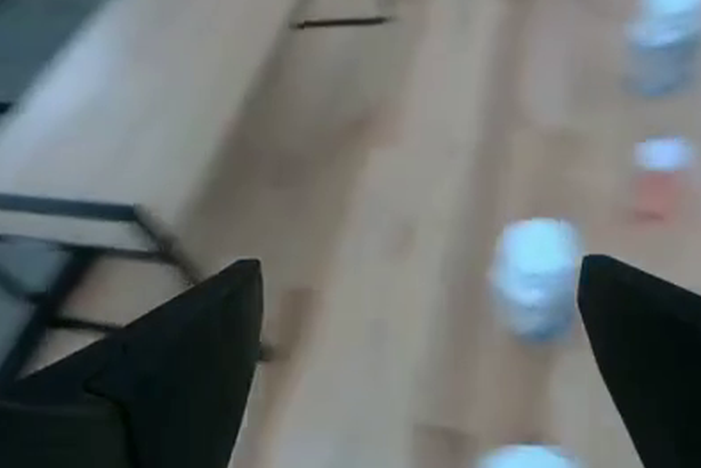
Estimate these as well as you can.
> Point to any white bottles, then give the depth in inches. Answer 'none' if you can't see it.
column 534, row 276, 13 inches
